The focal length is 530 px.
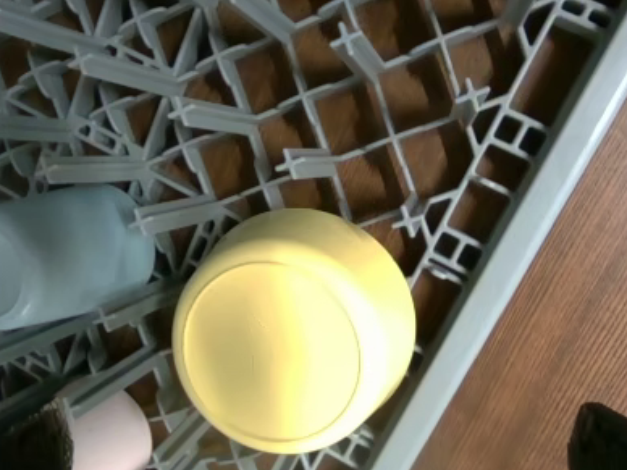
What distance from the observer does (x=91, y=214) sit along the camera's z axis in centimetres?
27.6

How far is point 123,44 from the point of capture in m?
0.32

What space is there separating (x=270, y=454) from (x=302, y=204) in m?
0.16

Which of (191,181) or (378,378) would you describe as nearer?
(378,378)

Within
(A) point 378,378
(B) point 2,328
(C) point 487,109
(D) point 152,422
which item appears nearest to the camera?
(A) point 378,378

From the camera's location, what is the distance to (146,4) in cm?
31.3

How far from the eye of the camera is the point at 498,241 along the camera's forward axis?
26.3 centimetres

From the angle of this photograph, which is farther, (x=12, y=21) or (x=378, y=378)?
(x=12, y=21)

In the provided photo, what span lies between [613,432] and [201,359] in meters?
0.18

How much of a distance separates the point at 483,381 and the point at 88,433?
0.23 metres

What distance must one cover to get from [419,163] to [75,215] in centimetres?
18.5

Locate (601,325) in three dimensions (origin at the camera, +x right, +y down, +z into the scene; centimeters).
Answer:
(15.7, 4.9, 28.3)

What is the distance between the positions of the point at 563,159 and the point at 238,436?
0.20 metres

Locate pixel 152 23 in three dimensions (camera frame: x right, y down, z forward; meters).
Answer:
(-0.094, -0.124, 0.305)

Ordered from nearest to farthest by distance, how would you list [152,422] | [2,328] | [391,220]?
[2,328] < [391,220] < [152,422]

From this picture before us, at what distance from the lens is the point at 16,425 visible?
8.0cm

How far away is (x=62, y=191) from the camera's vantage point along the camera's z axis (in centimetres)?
27.9

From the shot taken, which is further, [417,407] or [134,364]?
[134,364]

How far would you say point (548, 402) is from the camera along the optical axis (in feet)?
0.97

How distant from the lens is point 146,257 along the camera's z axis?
30.5 centimetres

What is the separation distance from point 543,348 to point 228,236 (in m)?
0.19

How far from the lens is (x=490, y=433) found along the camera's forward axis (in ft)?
1.00

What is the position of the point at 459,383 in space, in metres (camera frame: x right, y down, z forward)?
(0.086, 0.087, 0.306)
